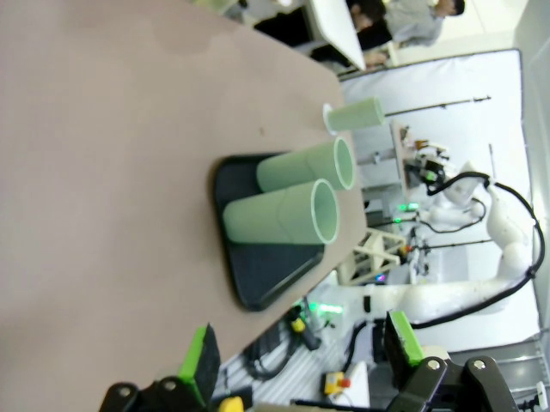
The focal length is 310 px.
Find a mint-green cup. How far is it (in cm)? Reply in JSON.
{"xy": [295, 215], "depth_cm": 39.4}
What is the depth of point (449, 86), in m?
2.42
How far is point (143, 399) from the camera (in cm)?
8.5
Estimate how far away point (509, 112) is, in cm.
238.1
